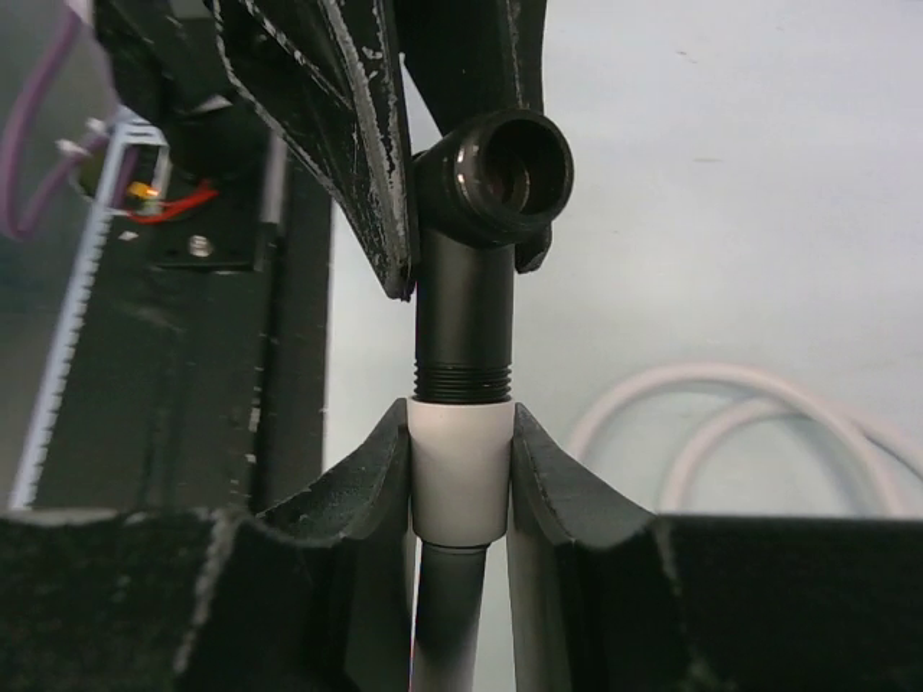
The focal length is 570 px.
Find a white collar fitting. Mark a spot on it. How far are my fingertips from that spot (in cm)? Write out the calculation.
Where the fingertips would meet: at (463, 414), depth ~ 14.9 cm
White collar fitting: at (460, 469), depth ~ 11.5 cm
Ahead = object depth - fingertip depth = 11.5 - 14.9 = -3.4 cm
Right of the fingertips ~ 0.0 cm
Down from the fingertips ~ 0.7 cm
Straight-line distance = sqrt(ahead**2 + right**2 + down**2) = sqrt((-3.4)**2 + 0.0**2 + 0.7**2) = 3.5 cm
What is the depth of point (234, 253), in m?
0.383
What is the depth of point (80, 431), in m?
0.327
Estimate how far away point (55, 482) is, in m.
0.313
